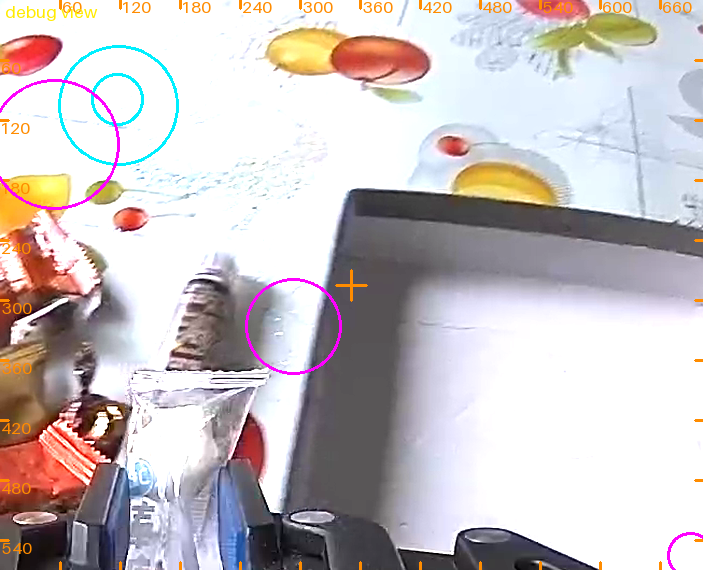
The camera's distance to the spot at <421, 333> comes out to 33 cm.
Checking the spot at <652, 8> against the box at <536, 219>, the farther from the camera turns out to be the spot at <652, 8>.
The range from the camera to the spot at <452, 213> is 34 cm.
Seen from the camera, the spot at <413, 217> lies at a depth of 34 cm.
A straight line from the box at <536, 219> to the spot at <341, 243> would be 9 cm long.
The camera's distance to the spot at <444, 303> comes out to 34 cm.
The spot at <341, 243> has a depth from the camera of 33 cm.
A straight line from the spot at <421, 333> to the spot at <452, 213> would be 5 cm long.
